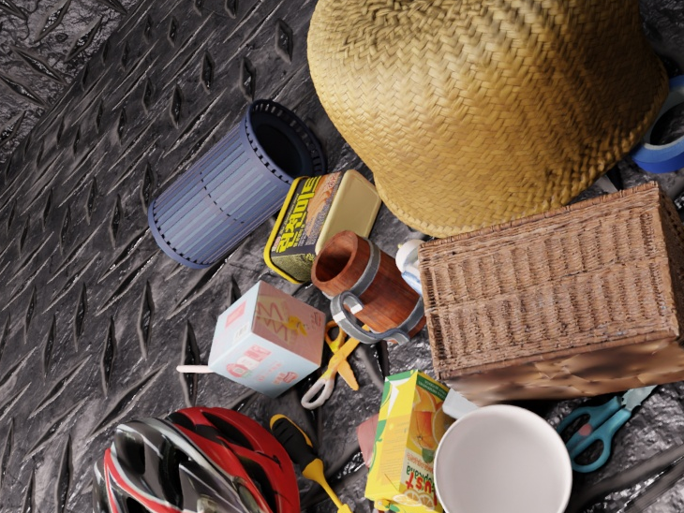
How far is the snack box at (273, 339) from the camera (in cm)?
98.1
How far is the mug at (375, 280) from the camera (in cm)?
87.3
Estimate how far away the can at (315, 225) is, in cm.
105.4
